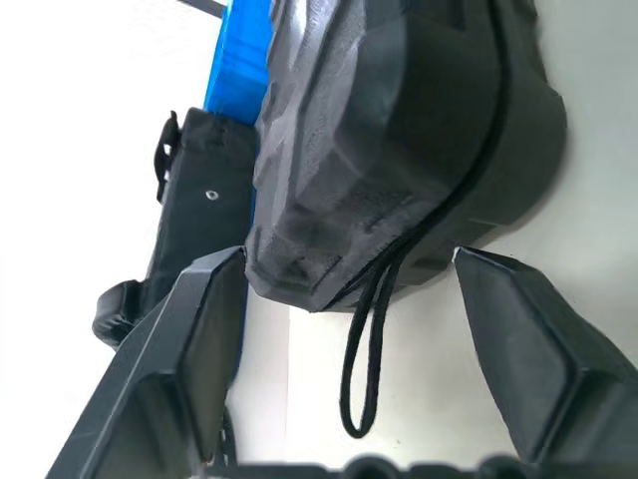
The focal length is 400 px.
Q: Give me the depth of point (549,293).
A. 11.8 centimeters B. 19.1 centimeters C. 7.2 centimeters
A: C.
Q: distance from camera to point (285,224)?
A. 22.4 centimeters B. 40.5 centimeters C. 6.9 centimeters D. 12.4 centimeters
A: D.
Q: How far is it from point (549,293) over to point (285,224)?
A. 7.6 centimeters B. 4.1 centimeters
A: A.
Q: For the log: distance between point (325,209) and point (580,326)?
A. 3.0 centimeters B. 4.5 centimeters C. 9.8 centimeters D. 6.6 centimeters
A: D.
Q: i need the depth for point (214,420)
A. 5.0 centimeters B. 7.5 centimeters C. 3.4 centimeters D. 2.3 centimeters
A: B.
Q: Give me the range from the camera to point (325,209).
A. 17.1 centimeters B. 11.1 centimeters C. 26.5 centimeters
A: B.
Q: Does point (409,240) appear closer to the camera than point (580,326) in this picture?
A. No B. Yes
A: A.
